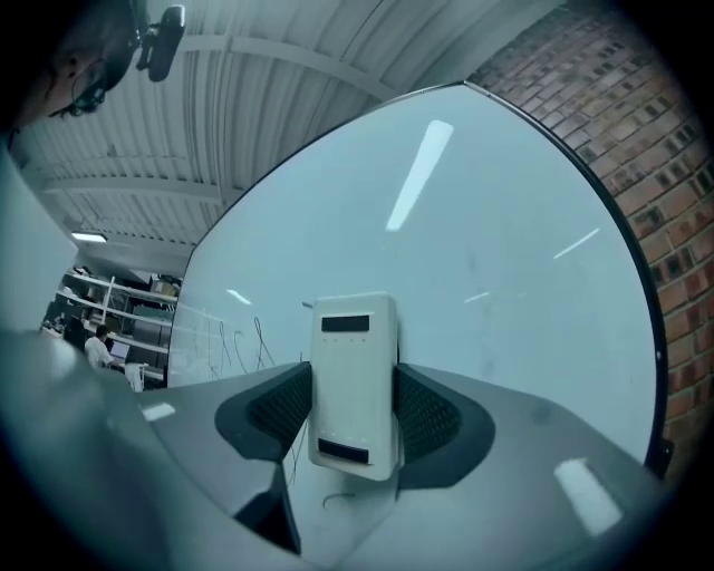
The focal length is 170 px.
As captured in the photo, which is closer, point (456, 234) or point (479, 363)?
point (479, 363)

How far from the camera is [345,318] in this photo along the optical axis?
98mm

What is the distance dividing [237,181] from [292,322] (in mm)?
2191

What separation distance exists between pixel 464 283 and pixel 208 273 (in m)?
0.54

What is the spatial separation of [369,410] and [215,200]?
7.620 feet

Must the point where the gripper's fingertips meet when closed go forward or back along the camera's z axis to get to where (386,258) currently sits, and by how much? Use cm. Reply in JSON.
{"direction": "forward", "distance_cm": 3.0}

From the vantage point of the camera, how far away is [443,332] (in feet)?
0.33

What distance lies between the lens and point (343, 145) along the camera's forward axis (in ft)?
0.80

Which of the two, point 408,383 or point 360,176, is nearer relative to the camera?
point 408,383

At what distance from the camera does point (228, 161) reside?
1230 mm

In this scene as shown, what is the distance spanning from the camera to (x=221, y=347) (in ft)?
0.71

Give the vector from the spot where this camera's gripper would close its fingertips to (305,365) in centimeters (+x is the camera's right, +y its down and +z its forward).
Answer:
(-2.5, -0.4, -1.3)

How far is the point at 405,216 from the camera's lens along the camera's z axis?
141 mm

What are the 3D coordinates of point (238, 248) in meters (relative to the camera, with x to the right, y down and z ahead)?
(-0.240, -0.071, 0.291)

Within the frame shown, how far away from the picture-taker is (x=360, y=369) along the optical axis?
0.09m

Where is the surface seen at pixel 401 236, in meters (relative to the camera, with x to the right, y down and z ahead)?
(0.036, -0.039, 0.136)

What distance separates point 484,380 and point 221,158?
84.20 inches

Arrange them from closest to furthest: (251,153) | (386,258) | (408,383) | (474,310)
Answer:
(408,383) < (474,310) < (386,258) < (251,153)

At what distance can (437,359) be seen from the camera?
0.316 ft

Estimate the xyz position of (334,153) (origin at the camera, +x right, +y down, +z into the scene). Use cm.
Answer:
(-4.2, -22.5, 24.7)

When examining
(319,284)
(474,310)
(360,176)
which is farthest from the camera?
(360,176)

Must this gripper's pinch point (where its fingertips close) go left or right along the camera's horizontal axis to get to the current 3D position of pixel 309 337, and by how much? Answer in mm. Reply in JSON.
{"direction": "left", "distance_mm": 37}

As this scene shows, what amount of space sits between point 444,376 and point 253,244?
31.0 centimetres

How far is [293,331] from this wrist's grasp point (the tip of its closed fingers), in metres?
0.07

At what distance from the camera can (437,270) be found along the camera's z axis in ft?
0.38

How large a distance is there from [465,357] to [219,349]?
1.072 feet

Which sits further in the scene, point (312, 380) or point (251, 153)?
point (251, 153)
